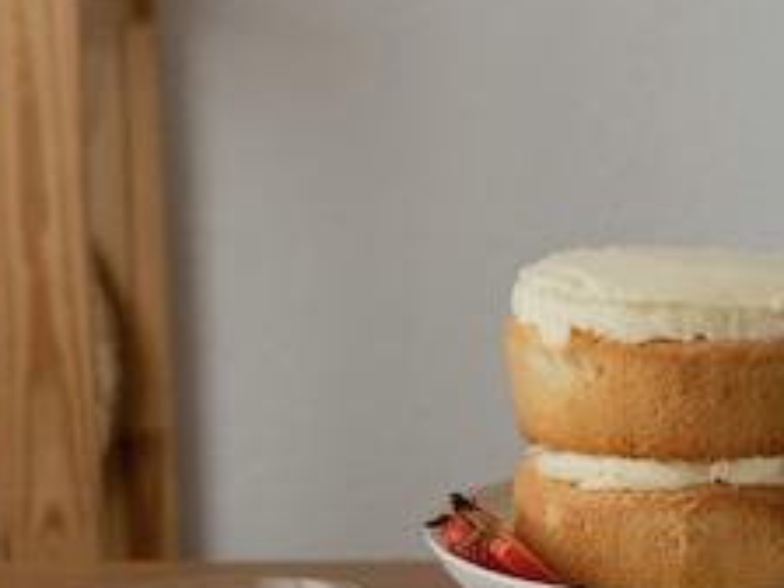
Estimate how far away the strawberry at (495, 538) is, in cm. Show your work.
Endpoints: (446, 504), (560, 583)
Real span ≈ 7.0 cm
Apparent span = √((560 − 446)² + (583 − 504)²) = 139 px
Focal length ≈ 2110 px
Depth = focal length × real span / apparent span = 2110 × 7.0 / 139 = 106.3 cm
